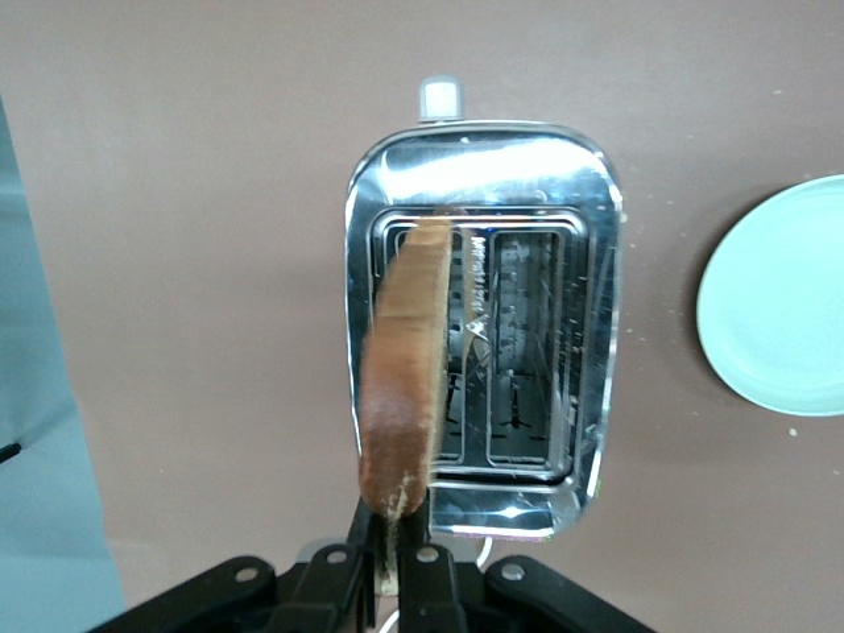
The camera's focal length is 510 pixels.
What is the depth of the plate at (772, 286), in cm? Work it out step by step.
Real size ~ 17.9 cm
Edge pixels: (770, 198), (770, 408)
Size in pixels = 408 - 198 = 210 px
Distance from the camera = focal length * real size / size in pixels = 510 * 17.9 / 210 = 43.5 cm
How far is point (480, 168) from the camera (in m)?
0.261
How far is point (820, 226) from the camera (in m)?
0.406
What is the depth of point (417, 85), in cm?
42.8
